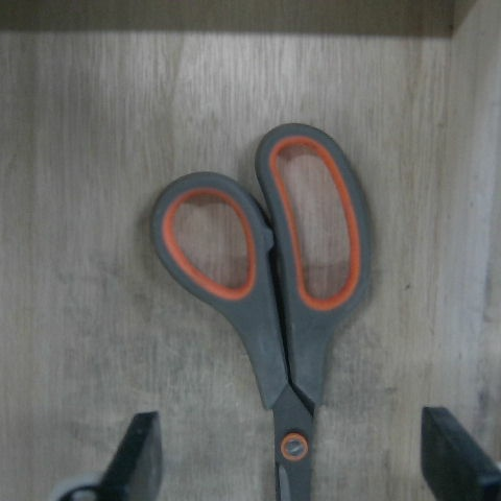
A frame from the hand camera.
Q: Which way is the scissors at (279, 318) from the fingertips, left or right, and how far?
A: left: 2 millimeters
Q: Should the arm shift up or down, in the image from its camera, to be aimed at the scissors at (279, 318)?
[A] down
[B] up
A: [B] up
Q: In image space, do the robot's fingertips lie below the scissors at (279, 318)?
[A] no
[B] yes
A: [B] yes
